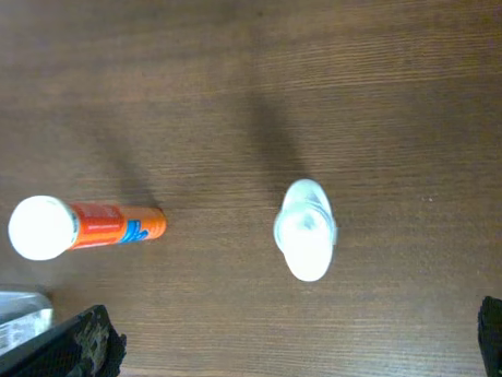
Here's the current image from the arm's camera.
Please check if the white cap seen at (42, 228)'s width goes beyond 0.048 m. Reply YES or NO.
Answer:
NO
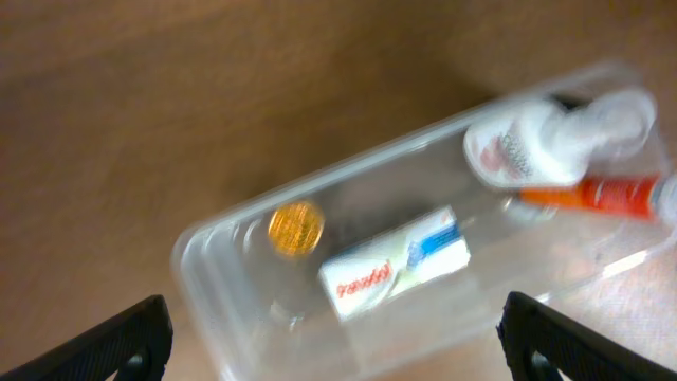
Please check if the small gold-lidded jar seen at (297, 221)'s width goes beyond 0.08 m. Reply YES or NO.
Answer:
NO
